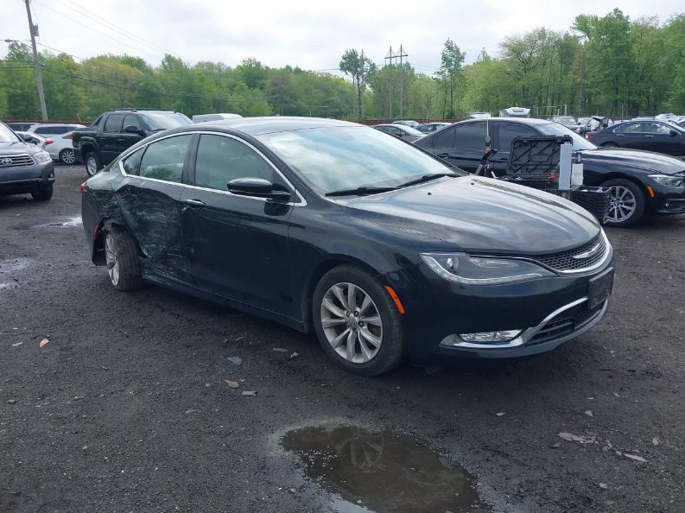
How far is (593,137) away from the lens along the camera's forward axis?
20274mm

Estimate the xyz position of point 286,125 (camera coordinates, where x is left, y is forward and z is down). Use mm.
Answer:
(472, 5093, -1100)

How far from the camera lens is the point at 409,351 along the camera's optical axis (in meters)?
3.73

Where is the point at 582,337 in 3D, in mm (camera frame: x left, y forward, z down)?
(-1856, 4700, 624)

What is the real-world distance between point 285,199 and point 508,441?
7.11ft

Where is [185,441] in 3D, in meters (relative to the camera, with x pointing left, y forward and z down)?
(0.87, 3.37, 1.03)

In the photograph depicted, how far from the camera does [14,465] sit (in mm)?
3164

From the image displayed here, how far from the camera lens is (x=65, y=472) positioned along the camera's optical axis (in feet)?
10.1

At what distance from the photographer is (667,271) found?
22.0 feet

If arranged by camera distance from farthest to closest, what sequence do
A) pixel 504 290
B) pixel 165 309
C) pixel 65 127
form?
pixel 65 127 > pixel 165 309 > pixel 504 290

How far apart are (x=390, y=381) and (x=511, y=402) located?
2.56 feet

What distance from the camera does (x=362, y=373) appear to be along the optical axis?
4018 mm

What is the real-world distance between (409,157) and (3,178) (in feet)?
30.7

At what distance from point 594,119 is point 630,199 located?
29526mm

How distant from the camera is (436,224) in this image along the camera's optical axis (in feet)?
12.4

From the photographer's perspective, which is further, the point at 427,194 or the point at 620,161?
the point at 620,161

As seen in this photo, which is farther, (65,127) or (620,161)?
(65,127)

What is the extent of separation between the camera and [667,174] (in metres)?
8.92

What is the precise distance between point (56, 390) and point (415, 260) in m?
2.52

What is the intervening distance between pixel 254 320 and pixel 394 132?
2425 centimetres

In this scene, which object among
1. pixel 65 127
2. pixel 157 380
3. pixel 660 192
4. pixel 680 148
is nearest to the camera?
pixel 157 380

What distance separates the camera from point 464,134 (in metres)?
10.3

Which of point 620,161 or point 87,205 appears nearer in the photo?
point 87,205
